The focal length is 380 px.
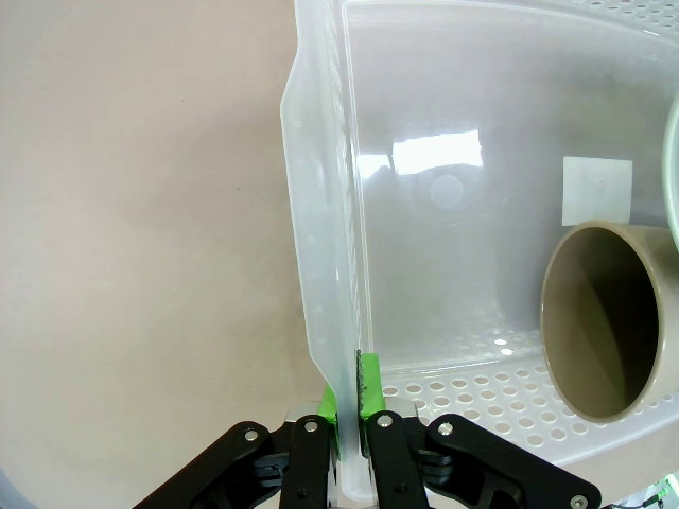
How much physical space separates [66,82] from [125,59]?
0.043m

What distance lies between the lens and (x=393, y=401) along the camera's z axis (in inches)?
4.58

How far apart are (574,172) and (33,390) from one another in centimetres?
39.9

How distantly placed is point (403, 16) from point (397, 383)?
0.179 metres

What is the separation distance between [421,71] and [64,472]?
1.393 ft

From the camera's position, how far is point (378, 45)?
0.507 ft

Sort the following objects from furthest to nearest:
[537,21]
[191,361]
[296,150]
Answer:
[191,361]
[537,21]
[296,150]

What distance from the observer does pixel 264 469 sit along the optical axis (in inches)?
3.61

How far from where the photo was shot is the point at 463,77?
0.516 feet

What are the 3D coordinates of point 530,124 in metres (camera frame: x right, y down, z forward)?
(0.093, -0.065, 0.162)

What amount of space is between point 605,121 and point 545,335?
4.59 inches

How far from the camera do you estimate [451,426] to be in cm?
9.5

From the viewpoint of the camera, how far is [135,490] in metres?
0.250

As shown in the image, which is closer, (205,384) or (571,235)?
(571,235)

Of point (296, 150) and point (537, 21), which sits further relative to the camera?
point (537, 21)

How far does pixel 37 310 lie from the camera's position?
20.2 centimetres

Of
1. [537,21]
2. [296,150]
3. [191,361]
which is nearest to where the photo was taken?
[296,150]

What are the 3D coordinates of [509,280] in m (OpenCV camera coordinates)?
(0.088, 0.010, 0.185)

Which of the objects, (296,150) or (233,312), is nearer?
(296,150)

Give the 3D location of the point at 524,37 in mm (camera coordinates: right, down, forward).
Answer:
(90, -108, 149)

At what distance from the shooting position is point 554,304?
0.552 ft

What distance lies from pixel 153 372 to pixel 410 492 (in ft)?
0.619

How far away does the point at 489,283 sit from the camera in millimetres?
186
